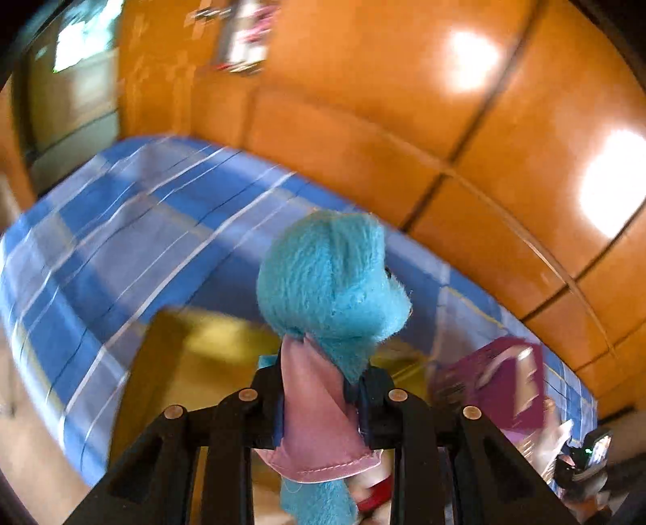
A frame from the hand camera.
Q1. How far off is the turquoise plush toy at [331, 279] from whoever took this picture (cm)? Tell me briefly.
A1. That's 8.9 centimetres.

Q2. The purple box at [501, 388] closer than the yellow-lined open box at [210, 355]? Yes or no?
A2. yes

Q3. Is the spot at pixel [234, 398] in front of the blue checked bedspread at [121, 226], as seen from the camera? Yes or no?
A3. yes

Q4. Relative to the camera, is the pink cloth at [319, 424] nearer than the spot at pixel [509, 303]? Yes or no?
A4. yes

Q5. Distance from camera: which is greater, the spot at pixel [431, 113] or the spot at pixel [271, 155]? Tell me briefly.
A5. the spot at pixel [271, 155]

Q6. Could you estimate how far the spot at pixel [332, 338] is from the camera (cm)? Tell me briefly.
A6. That's 10.0 centimetres.

